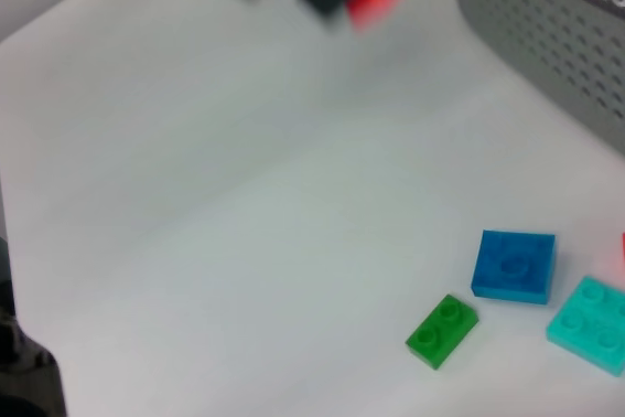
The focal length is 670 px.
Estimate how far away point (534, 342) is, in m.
0.290
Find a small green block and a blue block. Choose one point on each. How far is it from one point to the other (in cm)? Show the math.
Small green block: pixel (452, 319), depth: about 29.7 cm
Blue block: pixel (516, 262), depth: about 30.3 cm
Gap across the image: about 3.9 cm
Depth gap = 30.3 - 29.7 = 0.6 cm
Distance = sqrt(gap across the image^2 + depth gap^2) = sqrt(3.9^2 + 0.6^2) = 3.9 cm
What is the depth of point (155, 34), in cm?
57.7
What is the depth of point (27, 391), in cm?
129.7
